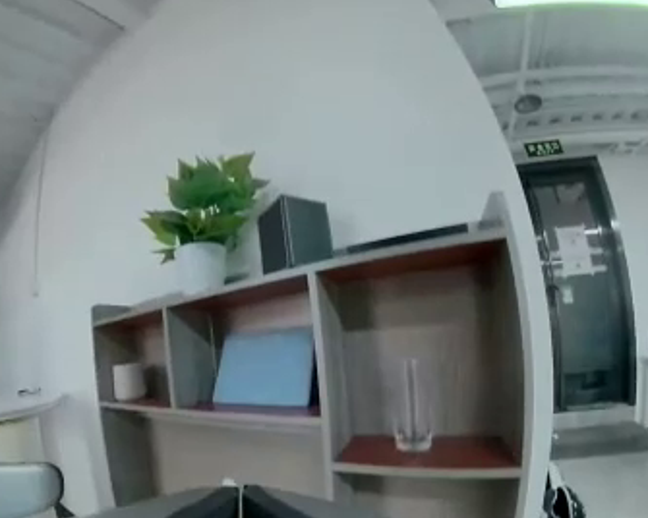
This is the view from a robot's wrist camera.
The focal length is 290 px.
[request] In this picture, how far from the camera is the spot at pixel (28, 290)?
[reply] 1.193 m
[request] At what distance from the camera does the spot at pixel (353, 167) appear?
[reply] 0.574 m
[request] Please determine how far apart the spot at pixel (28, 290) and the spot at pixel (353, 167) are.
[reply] 1.912 m
